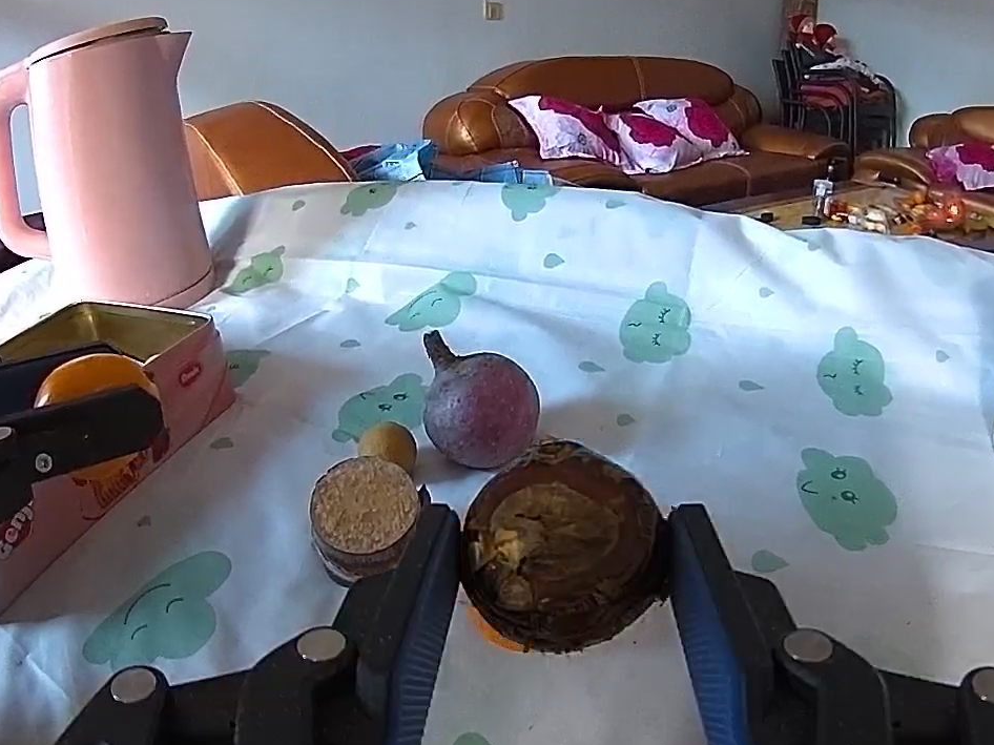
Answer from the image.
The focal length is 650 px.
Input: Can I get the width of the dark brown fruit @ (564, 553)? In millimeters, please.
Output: About 36 mm across.
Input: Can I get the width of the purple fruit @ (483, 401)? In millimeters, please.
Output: About 47 mm across.
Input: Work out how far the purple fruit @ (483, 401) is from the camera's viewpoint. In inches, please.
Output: The purple fruit @ (483, 401) sits about 10.1 in away.
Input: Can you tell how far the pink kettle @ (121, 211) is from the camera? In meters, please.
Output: It's 0.387 m away.
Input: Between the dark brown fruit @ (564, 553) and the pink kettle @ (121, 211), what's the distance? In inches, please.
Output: Roughly 17.8 in.
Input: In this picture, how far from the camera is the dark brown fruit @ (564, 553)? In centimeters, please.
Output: That's 10.4 cm.
